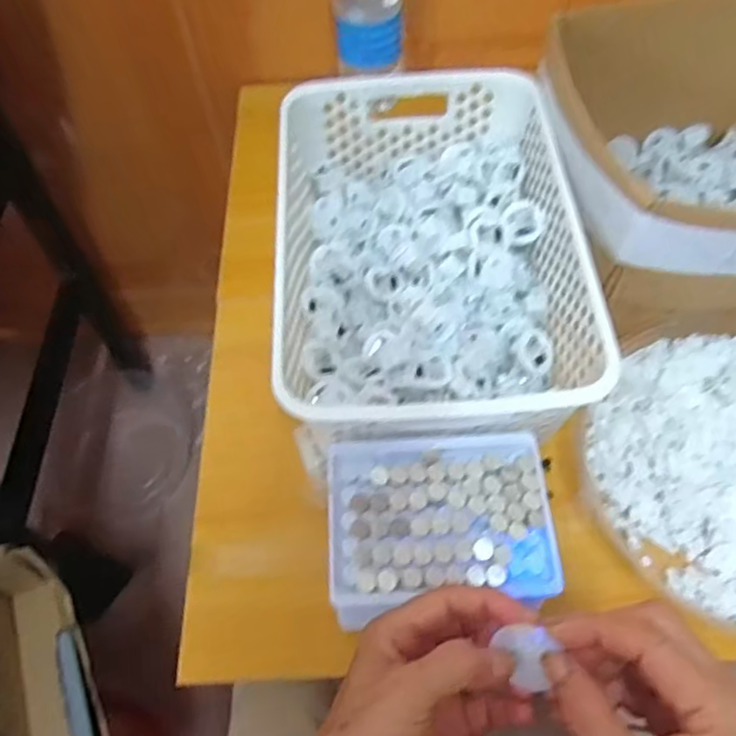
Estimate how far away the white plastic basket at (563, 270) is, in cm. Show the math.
Opposite edges: (453, 69), (453, 431)
Physical size ≈ 27.5 cm
Apparent size = 431 − 69 = 362 px
Focal length ≈ 630 px
Distance = focal length × physical size / apparent size = 630 × 27.5 / 362 = 47.9 cm
